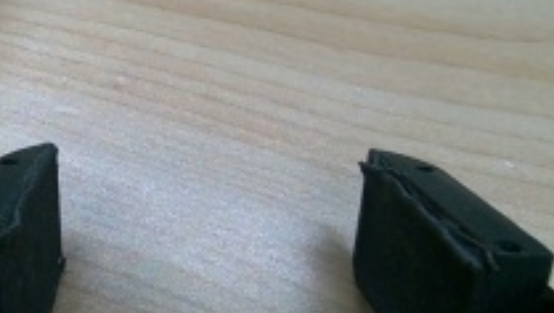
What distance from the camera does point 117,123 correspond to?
0.391 feet

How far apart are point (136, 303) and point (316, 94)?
6.1cm

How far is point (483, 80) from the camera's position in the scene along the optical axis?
5.57 inches

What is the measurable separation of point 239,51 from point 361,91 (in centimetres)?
2.9

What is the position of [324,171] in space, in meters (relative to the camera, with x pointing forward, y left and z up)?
(0.122, -0.009, -0.003)

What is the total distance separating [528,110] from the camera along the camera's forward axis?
13.9 cm

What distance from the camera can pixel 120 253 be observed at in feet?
0.344

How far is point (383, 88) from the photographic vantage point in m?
0.136

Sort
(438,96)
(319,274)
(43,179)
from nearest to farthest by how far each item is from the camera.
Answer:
(43,179) < (319,274) < (438,96)

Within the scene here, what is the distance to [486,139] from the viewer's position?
0.437 feet

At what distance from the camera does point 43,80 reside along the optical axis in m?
0.121

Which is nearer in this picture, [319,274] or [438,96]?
[319,274]

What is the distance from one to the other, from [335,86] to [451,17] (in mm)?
38

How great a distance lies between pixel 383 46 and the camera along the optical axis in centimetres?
14.2

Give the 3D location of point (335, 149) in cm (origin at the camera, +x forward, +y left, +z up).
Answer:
(12.5, -1.1, 0.1)

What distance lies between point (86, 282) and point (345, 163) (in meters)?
0.058

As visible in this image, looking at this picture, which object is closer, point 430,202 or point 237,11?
point 430,202

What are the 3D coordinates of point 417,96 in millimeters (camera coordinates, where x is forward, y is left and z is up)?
(136, -30, 13)

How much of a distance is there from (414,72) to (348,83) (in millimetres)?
16

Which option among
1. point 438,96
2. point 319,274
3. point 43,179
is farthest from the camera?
point 438,96

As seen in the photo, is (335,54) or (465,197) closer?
(465,197)

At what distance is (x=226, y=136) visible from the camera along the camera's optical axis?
12.2 centimetres

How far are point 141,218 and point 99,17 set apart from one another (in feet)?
0.176
